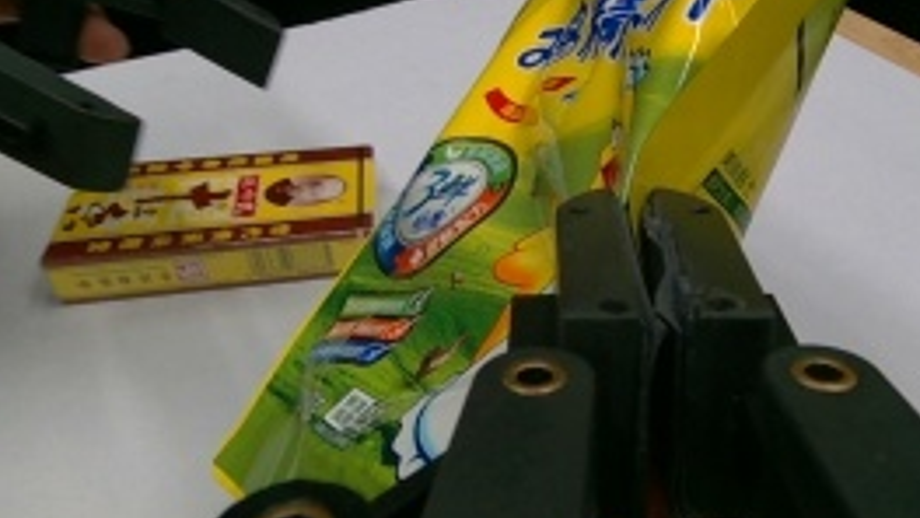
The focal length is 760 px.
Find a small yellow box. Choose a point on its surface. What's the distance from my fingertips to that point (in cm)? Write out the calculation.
Where the fingertips would meet: at (629, 244), depth ≈ 11.2 cm
Small yellow box: at (246, 218), depth ≈ 29.9 cm
Ahead = object depth − fingertip depth = 29.9 − 11.2 = 18.7 cm
Right of the fingertips ≈ -13.6 cm
Down from the fingertips ≈ 0.1 cm
Total distance = √(ahead² + right² + down²) = √(18.7² + (-13.6)² + 0.1²) = 23.1 cm
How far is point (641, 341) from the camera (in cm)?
7.5
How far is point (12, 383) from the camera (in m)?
0.262
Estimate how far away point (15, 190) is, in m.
0.341
